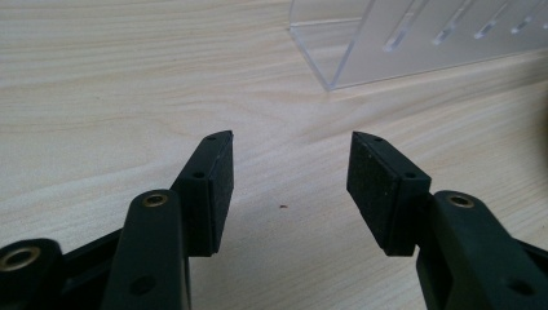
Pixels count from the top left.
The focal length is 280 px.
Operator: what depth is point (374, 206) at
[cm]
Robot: Approx. 8.8 cm
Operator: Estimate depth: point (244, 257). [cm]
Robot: Approx. 11.4 cm
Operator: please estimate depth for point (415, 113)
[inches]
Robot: Approx. 7.0 in
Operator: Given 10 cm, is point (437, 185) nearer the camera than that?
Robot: No
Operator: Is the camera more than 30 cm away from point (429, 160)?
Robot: No
